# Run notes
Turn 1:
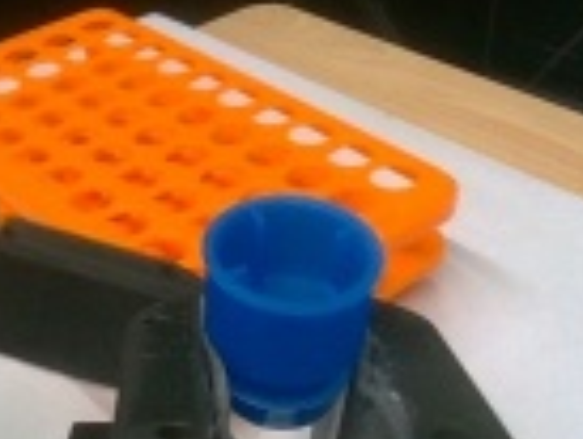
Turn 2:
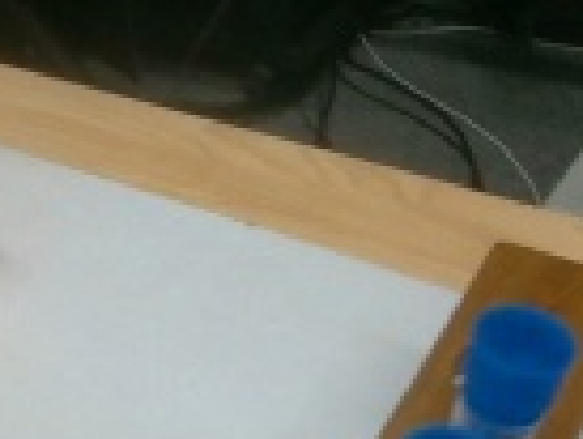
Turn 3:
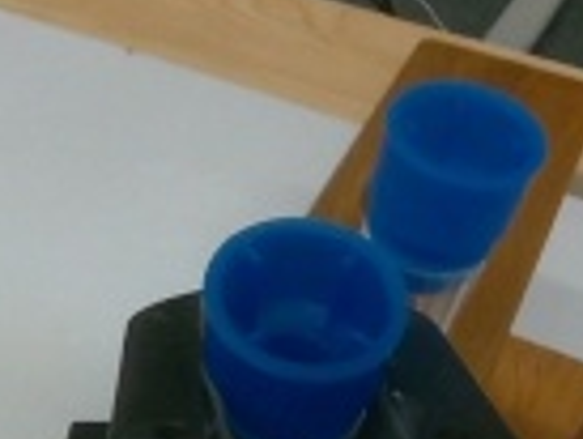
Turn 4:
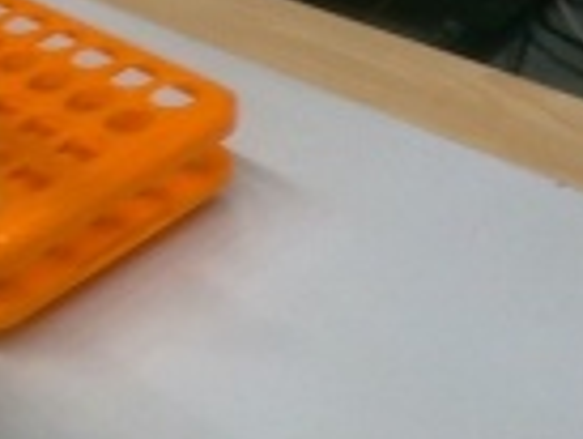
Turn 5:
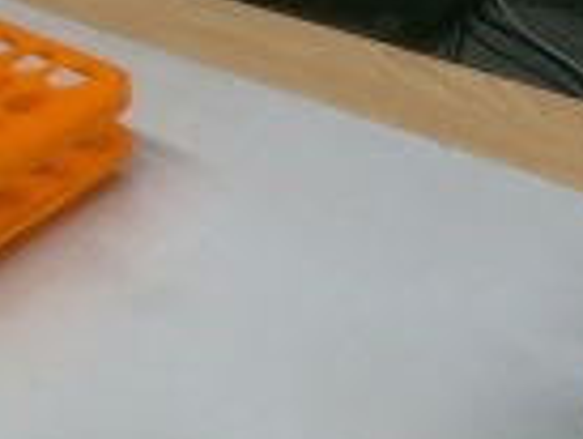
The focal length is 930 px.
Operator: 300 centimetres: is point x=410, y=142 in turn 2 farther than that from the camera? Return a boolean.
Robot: False
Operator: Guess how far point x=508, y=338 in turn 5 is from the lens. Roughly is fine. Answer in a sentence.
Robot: The camera sees point x=508, y=338 in turn 5 at a depth of 31 centimetres.
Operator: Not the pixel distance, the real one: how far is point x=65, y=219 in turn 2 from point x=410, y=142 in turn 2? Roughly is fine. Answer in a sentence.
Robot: Between point x=65, y=219 in turn 2 and point x=410, y=142 in turn 2, the distance is 131 centimetres.
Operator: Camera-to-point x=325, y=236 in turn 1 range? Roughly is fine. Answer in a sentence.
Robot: Point x=325, y=236 in turn 1 appears at a camera distance of 9 centimetres.
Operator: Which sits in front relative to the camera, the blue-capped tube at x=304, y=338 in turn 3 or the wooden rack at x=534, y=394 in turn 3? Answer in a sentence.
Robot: Comparing the blue-capped tube at x=304, y=338 in turn 3 with the wooden rack at x=534, y=394 in turn 3, the nearer to the camera is the blue-capped tube.
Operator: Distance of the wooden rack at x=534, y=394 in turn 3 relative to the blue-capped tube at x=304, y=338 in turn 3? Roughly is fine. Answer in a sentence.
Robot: The vector from the blue-capped tube at x=304, y=338 in turn 3 to the wooden rack at x=534, y=394 in turn 3 has a length of 13 centimetres.
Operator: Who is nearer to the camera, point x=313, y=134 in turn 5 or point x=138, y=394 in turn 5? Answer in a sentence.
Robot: Between point x=313, y=134 in turn 5 and point x=138, y=394 in turn 5, the one closer to the camera is point x=138, y=394 in turn 5.
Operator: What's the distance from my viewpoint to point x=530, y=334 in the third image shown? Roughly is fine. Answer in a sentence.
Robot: Point x=530, y=334 in the third image shown appears at a camera distance of 24 centimetres.
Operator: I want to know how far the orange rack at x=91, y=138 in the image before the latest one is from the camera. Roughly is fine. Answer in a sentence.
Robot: Looking through the camera, the orange rack at x=91, y=138 in the image before the latest one is about 32 centimetres away.
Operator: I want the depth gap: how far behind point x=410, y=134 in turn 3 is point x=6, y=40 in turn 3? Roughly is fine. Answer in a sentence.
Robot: The distance from the camera to point x=6, y=40 in turn 3 exceeds that to point x=410, y=134 in turn 3 by 23 centimetres.
